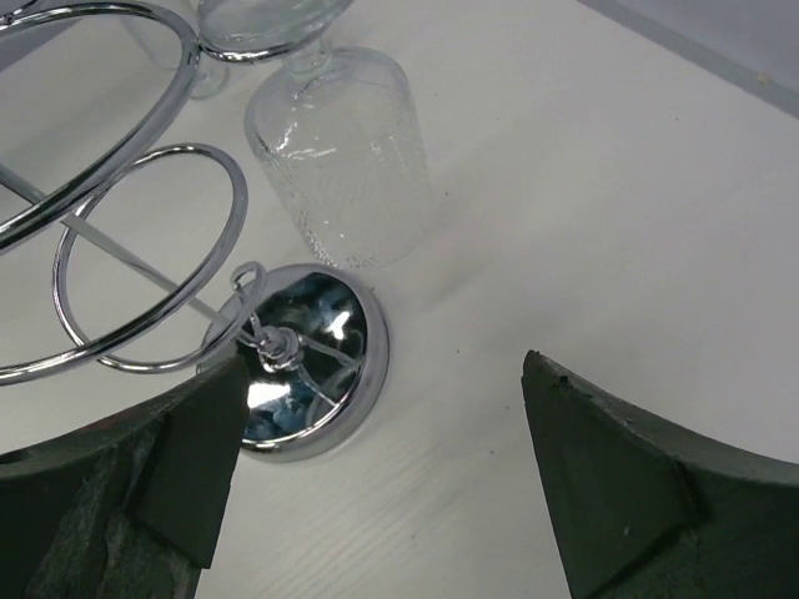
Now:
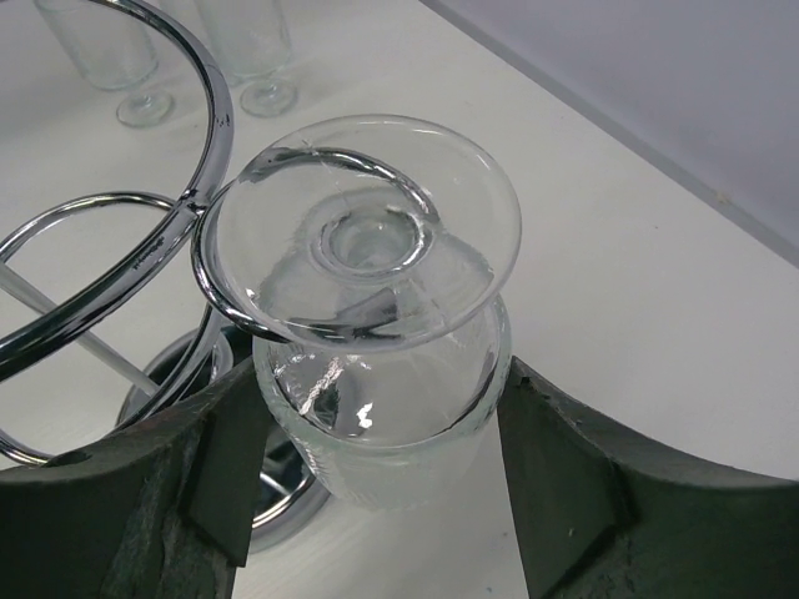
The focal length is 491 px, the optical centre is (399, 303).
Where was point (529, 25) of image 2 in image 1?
out of view
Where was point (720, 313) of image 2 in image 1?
[738, 197]
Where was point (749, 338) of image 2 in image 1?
[768, 218]
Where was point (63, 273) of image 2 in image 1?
[153, 226]
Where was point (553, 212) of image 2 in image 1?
[568, 119]
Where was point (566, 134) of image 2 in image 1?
[586, 39]
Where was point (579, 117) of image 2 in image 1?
[602, 19]
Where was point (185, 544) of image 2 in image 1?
on the gripper
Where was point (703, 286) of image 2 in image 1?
[722, 172]
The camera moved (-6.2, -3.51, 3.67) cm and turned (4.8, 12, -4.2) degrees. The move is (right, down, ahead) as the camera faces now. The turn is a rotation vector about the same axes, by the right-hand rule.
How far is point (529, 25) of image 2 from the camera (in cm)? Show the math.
Same point in image 1: out of view, so can't triangulate
Estimated depth ≈ 49.6 cm
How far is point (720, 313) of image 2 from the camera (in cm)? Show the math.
Same point in image 1: (738, 197)
Lens distortion: small
Without the rotation = (738, 197) rotated by (-4.8, -12, 4.2) degrees = (605, 267)
Parallax in x = 605 - 720 = -115 px
Pixels from centre = 605 - 399 = 206 px
Depth = (focal length * move right - pixels from centre * move ahead) / parallax = (491 * (-6.2) - 206 * 3.67) / (-115) = (-3044.2 - 756.02) / (-115) = -3800.22 / (-115) = 33.0 cm
